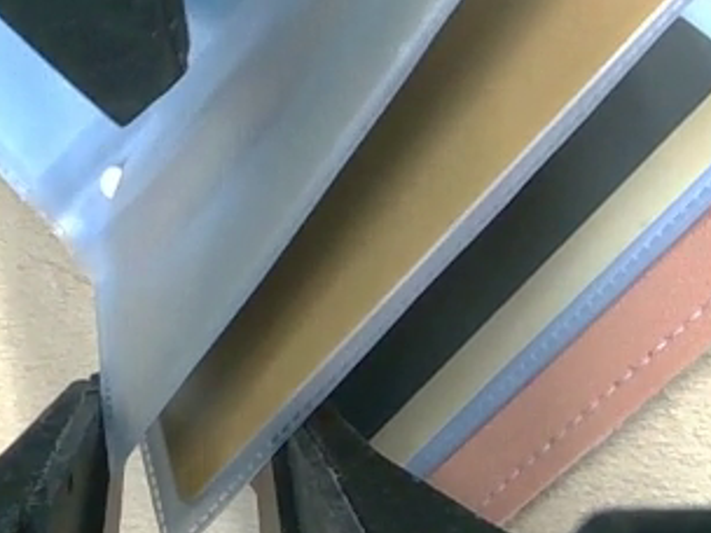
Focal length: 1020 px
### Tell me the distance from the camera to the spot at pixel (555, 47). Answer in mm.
about 112 mm

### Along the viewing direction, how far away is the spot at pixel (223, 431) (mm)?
about 127 mm

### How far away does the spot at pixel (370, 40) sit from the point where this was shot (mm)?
about 116 mm

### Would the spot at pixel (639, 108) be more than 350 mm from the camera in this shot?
no

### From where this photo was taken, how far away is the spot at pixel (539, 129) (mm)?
about 111 mm

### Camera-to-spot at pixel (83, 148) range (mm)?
about 172 mm

